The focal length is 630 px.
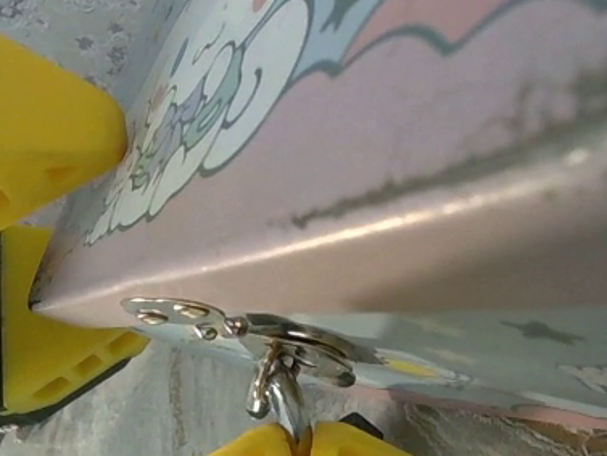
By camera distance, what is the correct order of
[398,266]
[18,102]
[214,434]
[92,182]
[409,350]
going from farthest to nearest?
[214,434], [92,182], [18,102], [409,350], [398,266]

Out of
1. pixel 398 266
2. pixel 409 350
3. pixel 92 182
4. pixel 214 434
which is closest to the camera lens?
pixel 398 266

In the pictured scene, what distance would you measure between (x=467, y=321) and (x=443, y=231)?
0.76 inches

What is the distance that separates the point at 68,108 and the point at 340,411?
0.310 feet

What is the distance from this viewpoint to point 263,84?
76mm

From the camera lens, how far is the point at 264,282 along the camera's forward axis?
0.07 meters

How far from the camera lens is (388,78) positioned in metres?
0.05

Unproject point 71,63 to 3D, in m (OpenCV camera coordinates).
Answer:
(-0.216, -0.153, 0.580)

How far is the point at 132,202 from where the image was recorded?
10.5cm

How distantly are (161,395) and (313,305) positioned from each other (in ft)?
0.69

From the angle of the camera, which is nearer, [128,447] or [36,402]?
[36,402]

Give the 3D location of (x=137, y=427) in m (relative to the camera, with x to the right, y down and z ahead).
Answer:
(-0.072, 0.087, 0.272)

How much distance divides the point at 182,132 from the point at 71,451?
1.007 feet

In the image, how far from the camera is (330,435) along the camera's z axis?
0.284 feet

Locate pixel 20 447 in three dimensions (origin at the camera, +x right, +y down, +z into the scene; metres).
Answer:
(-0.215, 0.166, 0.471)

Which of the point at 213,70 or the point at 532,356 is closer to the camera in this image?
the point at 532,356

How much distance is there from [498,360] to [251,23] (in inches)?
2.18

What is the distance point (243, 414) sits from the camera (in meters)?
0.20

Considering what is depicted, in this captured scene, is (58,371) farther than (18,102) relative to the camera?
Yes

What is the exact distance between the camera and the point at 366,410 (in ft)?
0.48

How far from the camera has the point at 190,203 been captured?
81 mm

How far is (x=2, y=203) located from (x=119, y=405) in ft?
0.71

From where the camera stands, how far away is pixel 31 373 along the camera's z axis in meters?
0.17
